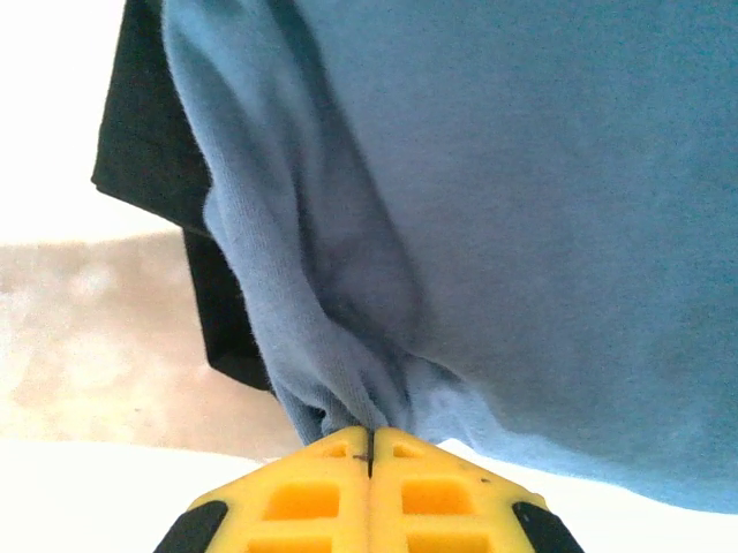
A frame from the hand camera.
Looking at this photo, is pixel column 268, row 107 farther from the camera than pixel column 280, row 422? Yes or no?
No
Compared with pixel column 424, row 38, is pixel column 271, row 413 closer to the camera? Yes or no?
No
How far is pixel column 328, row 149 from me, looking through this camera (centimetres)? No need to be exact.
11
